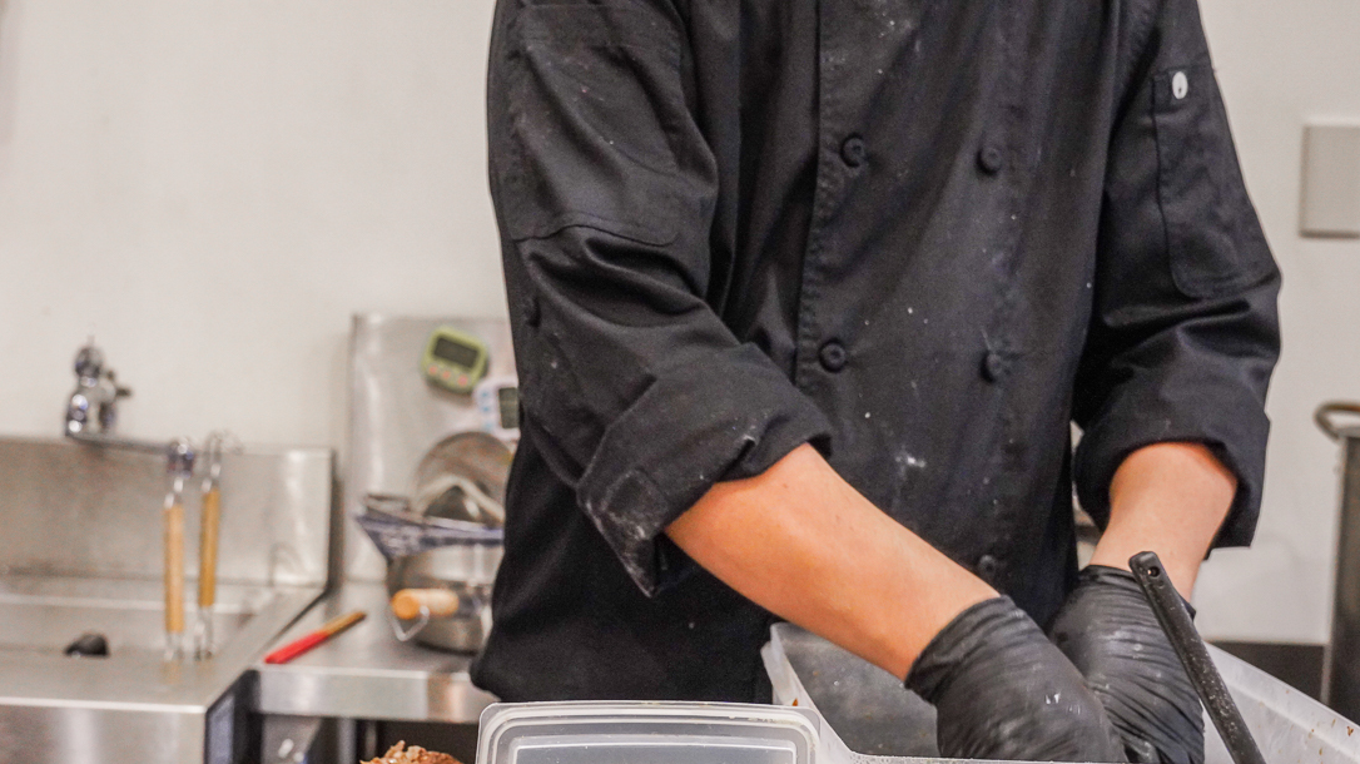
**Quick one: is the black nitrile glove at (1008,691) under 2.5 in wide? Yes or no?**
no

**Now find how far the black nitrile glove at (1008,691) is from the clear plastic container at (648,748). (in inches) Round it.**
9 in

